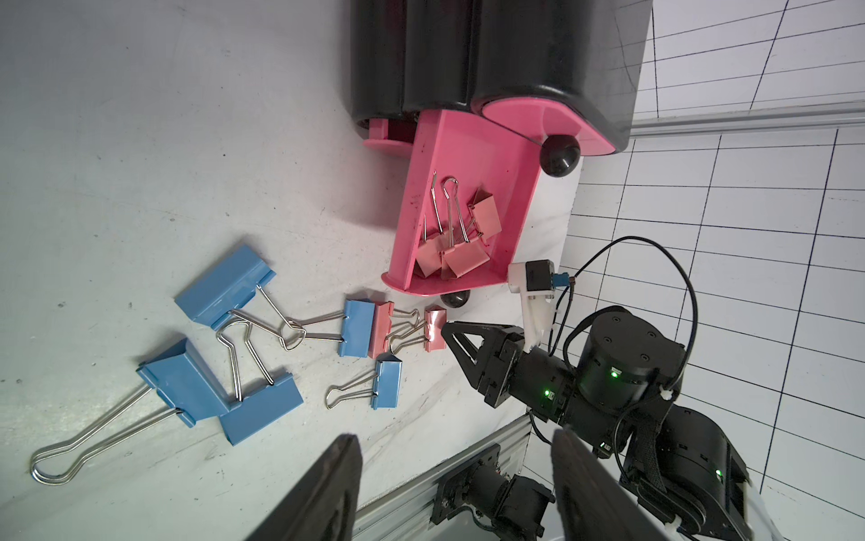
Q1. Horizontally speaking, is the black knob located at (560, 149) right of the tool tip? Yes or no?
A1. Yes

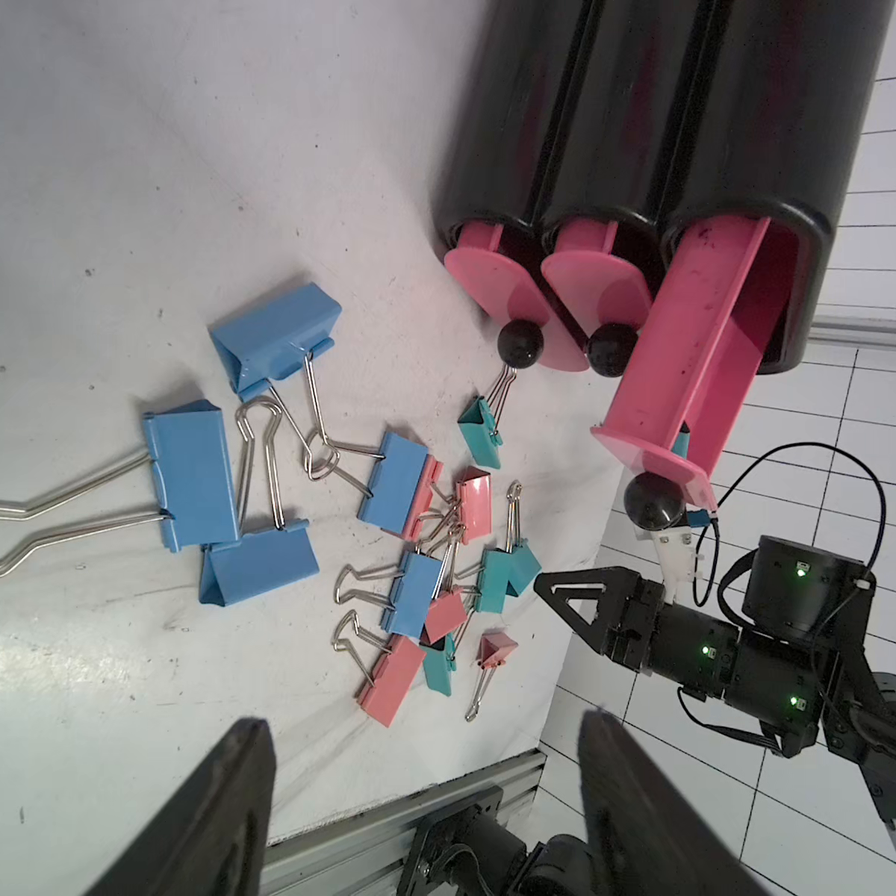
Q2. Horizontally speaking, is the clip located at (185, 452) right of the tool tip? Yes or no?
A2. No

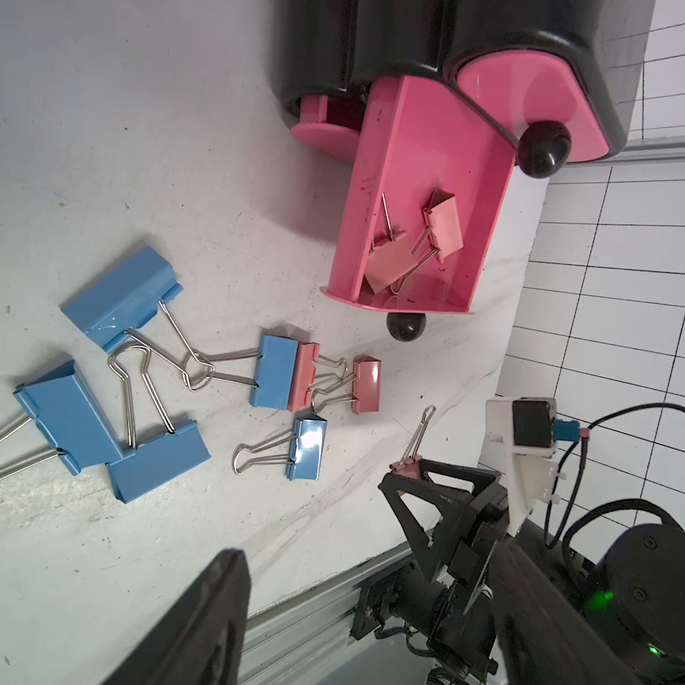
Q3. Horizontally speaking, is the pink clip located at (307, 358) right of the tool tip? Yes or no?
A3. No

